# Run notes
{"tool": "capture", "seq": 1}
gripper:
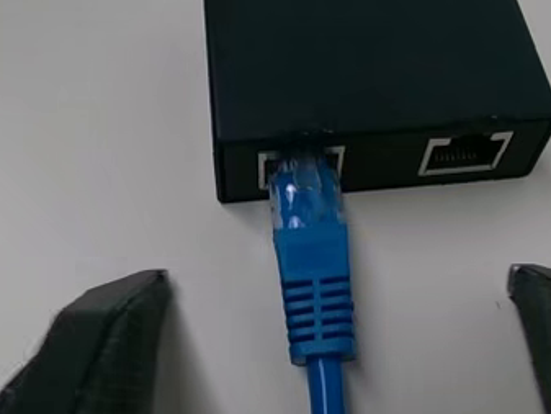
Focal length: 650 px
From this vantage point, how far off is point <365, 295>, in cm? 10.7 cm
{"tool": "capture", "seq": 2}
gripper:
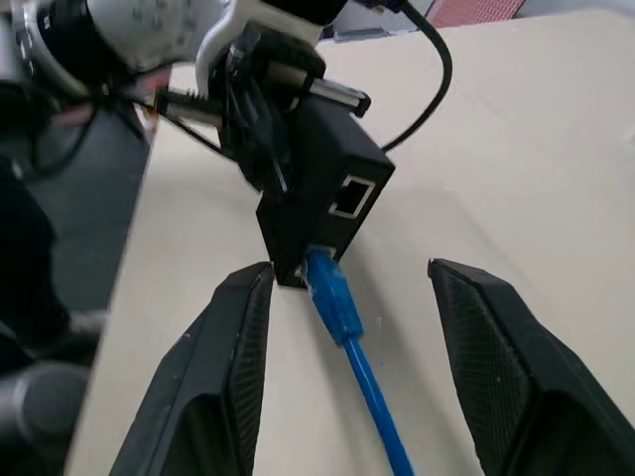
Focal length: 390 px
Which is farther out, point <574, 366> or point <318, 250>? point <318, 250>
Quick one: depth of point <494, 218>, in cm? 30.6 cm
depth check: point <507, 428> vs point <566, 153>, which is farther point <566, 153>
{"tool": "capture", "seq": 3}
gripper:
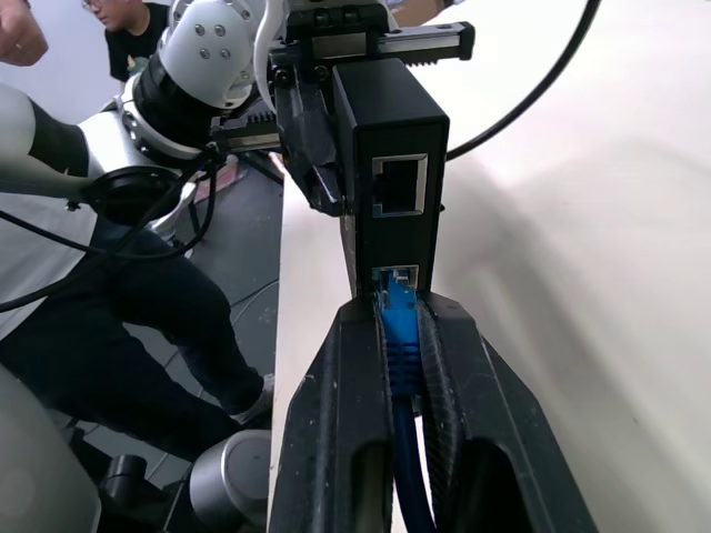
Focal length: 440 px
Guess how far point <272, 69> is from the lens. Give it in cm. 13.6 cm
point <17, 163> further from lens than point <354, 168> yes
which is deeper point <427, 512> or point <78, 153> point <78, 153>
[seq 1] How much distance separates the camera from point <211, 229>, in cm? 11.3 cm
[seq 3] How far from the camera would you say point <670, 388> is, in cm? 16.7 cm
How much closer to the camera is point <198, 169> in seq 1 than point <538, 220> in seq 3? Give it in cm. 13.7 cm
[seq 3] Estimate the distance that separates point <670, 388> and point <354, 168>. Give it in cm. 16.1 cm
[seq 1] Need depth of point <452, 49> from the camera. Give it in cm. 11.1 cm
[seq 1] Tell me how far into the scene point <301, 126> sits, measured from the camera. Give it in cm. 10.3 cm
